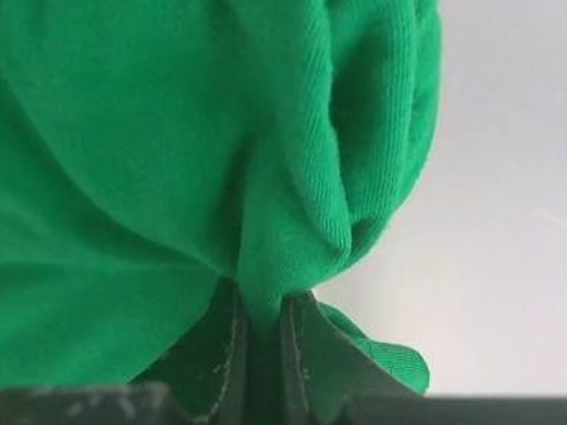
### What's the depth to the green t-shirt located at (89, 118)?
4.6 in

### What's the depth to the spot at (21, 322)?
5.9 in

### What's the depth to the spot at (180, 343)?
3.8 in

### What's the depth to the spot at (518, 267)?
16.8 in

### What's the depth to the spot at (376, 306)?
20.5 in

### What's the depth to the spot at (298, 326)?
4.0 in

